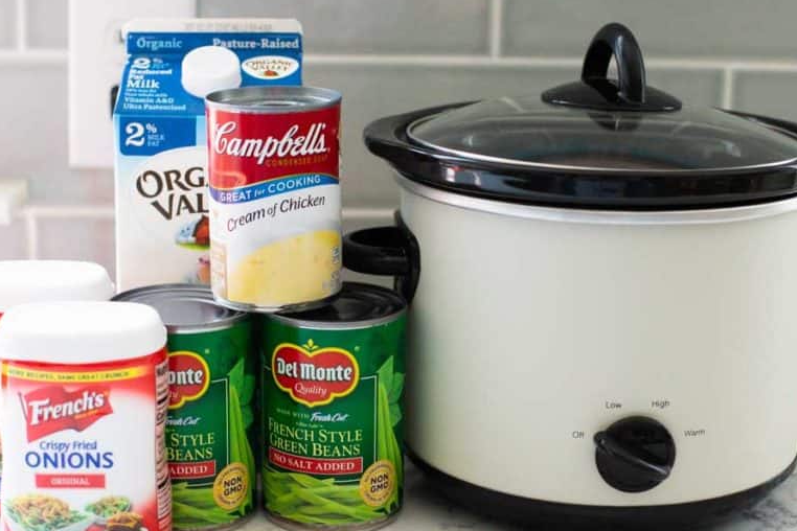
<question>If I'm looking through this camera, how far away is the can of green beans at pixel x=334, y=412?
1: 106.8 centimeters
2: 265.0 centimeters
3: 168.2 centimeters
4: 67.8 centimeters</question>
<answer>1: 106.8 centimeters</answer>
